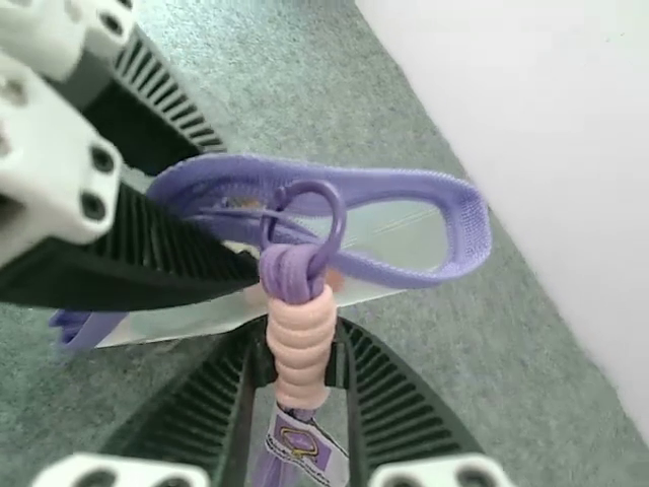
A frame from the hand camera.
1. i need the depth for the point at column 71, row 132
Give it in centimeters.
I'd estimate 8.4 cm.
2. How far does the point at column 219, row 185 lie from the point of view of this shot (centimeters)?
Roughly 12.5 cm.
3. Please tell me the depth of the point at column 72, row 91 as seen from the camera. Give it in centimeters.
Depth: 9.8 cm.
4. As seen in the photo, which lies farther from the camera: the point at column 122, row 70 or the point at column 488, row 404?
The point at column 488, row 404 is further.
